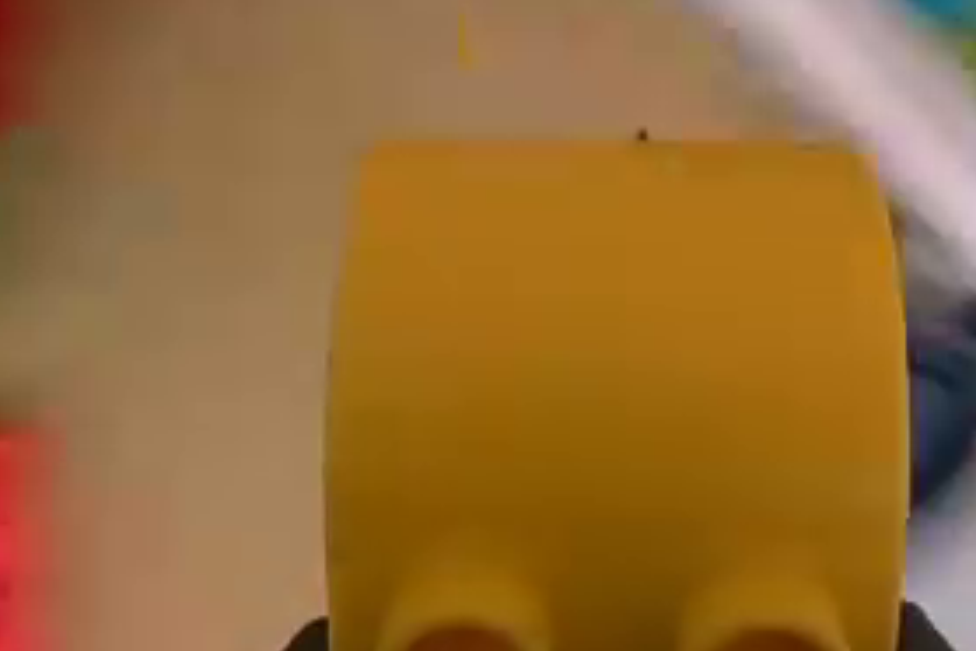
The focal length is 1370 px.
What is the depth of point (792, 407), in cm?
7.6
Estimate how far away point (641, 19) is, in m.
0.21
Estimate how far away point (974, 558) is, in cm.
23.5
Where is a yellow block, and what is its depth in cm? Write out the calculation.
Pixel: (620, 358)
Edges: (330, 582), (900, 582)
Size in the image = 900 - 330 = 570 px
Physical size ≈ 3.2 cm
Distance = focal length * physical size / size in the image = 1370 * 3.2 / 570 = 7.7 cm
